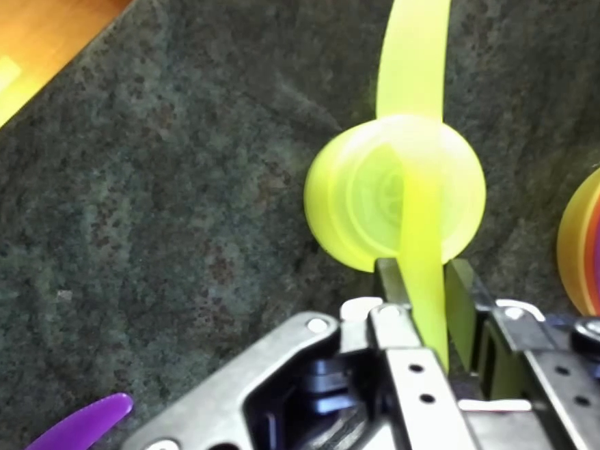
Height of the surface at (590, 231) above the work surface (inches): 2
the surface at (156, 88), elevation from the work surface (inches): 0
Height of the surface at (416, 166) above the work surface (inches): 4
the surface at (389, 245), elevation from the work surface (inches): 3
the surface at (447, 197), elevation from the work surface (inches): 3
